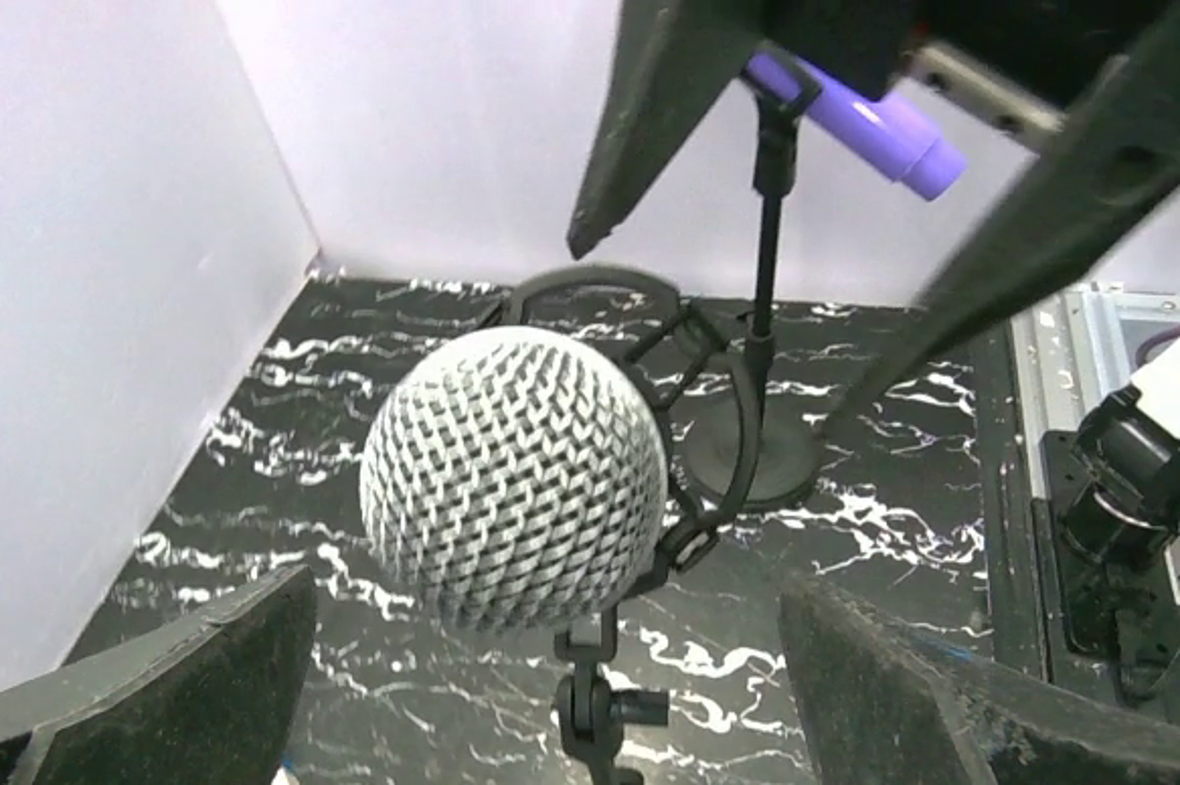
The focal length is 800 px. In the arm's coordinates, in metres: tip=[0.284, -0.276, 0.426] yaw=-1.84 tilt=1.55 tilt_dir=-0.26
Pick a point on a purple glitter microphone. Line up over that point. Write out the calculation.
Purple glitter microphone: pixel (887, 132)
Spot straight below the gripper: (545, 588)
Error right in the picture ≈ 0.154 m
Error up in the picture ≈ 0.304 m
Picture right, in the arm's axes = (cos(yaw), sin(yaw)) = (cos(-1.84), sin(-1.84)) = (-0.266, -0.964)
Picture up, in the arm's axes = (-sin(yaw), cos(yaw)) = (0.964, -0.266)
Move = error right × picture right + error up × picture up = 0.154 × (-0.266, -0.964) + 0.304 × (0.964, -0.266) = (0.252, -0.229) m
Target = tip + move = (0.284, -0.276) + (0.252, -0.229) = (0.536, -0.505) m
Length of the move = √(0.252² + (-0.229)²) = 0.341 m
Lined up to begin with (within 0.02 m)? 0.341 ≥ 0.02, so no
